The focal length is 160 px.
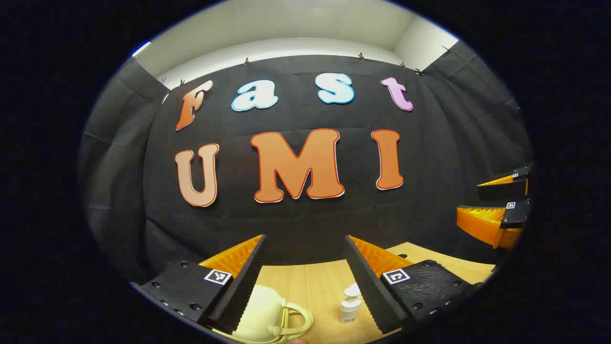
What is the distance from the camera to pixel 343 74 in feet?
1.984

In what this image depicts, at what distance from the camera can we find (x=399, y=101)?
2.018ft

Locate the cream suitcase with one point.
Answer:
[260, 315]

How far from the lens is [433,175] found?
0.638 meters

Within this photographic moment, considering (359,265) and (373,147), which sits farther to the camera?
(373,147)

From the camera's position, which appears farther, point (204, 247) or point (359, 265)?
point (204, 247)

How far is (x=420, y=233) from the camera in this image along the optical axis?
0.635 meters

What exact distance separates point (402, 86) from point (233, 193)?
111.9 centimetres

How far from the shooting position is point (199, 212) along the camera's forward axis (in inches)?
21.69

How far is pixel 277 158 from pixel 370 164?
38.7cm

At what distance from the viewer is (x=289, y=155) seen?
57.9 centimetres

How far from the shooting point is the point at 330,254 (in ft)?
1.959

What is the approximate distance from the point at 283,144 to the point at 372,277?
56.8 centimetres

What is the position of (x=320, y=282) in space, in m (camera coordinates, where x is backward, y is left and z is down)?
(-0.440, -0.058, 0.475)

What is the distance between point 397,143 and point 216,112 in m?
0.875

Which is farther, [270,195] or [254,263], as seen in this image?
[270,195]

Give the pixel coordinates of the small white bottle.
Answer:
(351,305)

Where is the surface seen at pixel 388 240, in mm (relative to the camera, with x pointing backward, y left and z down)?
(-615, -420, 382)

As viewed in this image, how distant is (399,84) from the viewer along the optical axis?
0.624 m
